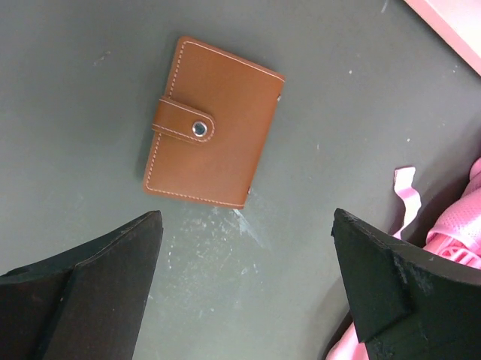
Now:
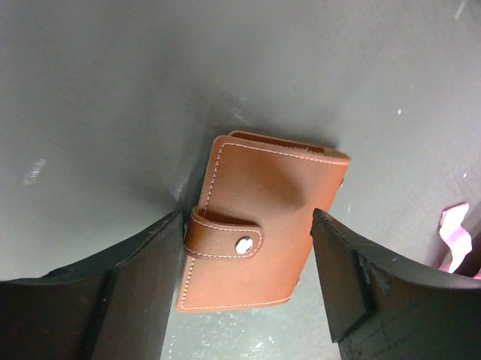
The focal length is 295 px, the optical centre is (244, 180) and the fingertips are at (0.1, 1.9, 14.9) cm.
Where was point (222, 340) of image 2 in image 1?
[214, 255]
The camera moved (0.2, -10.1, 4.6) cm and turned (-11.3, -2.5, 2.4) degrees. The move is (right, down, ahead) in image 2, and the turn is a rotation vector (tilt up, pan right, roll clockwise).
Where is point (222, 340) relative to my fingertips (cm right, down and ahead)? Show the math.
Match in image 1: (214, 255)
Lens distortion: small
Without the rotation = (214, 255) rotated by (11.3, 2.5, -2.4) degrees = (230, 196)
Disparity in y = 196 − 340 = -144 px
Pixels from centre = 196 − 180 = 16 px
Depth = (focal length × move down − pixels from centre × move ahead) / disparity = (295 × (-10.1) − 16 × 4.6) / (-144) = (-2979.5 − 73.6) / (-144) = -3053.1 / (-144) = 21.2 cm
Right of the camera = (x − centre x) × depth / focal length = (222 − 244) × 21.2 / 295 = -1.6 cm
Down from the camera = (y − centre y) × depth / focal length = (340 − 180) × 21.2 / 295 = 11.5 cm
Offset = (right, down, depth) − fingertips = (-1.6, 11.5, 21.2) − (0.1, 1.9, 14.9) = (-1.7, 9.6, 6.3) cm
Between the fingers? no
